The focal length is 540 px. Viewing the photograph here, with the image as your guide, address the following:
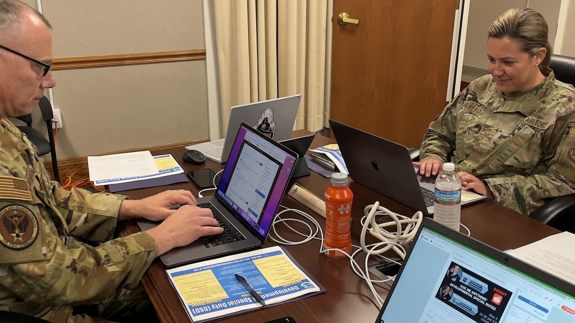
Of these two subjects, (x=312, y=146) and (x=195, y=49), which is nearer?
(x=312, y=146)

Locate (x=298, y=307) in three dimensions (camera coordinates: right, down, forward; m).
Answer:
(0.02, 0.30, 1.09)

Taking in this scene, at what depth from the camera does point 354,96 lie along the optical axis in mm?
3915

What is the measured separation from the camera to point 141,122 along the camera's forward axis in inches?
143

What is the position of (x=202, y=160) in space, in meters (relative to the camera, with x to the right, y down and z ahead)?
(-0.31, 0.00, 1.96)

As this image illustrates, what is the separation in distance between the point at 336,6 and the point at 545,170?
90.8 inches

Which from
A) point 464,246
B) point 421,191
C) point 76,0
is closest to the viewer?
point 464,246

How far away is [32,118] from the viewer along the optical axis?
3.28 metres

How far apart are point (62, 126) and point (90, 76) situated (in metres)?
0.36

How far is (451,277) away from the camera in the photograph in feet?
2.79

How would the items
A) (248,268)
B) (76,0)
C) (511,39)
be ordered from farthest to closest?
(76,0)
(511,39)
(248,268)

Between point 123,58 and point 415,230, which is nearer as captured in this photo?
point 415,230

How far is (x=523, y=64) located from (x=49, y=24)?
1481 mm

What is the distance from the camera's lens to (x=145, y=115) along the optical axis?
3620 millimetres

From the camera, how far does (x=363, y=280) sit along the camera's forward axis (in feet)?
3.92

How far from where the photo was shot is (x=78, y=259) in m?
1.16

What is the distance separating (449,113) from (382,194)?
69cm

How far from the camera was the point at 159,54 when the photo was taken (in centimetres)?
353

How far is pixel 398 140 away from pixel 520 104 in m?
1.99

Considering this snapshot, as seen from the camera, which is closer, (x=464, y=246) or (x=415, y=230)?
(x=464, y=246)

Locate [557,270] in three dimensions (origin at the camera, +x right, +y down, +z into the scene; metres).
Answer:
(0.61, 0.25, 1.21)

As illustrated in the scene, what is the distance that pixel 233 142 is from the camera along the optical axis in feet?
5.65

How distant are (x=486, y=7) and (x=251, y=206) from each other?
5296 millimetres
